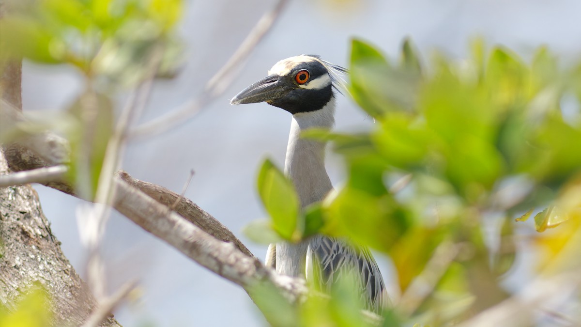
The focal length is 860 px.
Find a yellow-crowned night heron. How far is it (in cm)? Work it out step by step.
Pixel: (311, 173)
Opposite edges: (288, 58), (368, 307)
Size in the image = √((368 − 288)² + (307 − 58)²) = 262 px
True size ≈ 33.0 cm
Distance from the camera = focal length × true size ÷ size in the image = 860 × 33.0 ÷ 262 = 108.3 cm
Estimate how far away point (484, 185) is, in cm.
55.0
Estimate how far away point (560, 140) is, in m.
0.55
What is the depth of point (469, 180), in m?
0.55
